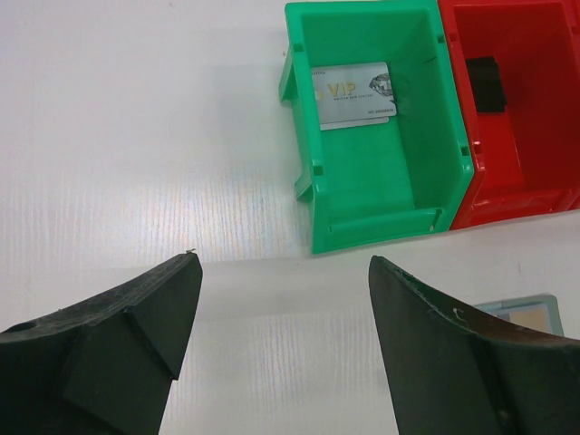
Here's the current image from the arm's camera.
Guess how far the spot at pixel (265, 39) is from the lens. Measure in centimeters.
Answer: 32.8 centimeters or so.
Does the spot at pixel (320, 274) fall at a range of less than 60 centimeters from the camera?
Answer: yep
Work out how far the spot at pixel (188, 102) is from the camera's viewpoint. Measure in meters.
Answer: Approximately 0.311 meters.
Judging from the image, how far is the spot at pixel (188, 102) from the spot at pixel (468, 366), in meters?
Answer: Close to 0.307 meters.
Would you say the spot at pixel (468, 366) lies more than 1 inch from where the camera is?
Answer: yep
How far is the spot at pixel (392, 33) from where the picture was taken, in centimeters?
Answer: It's about 29.2 centimeters away.
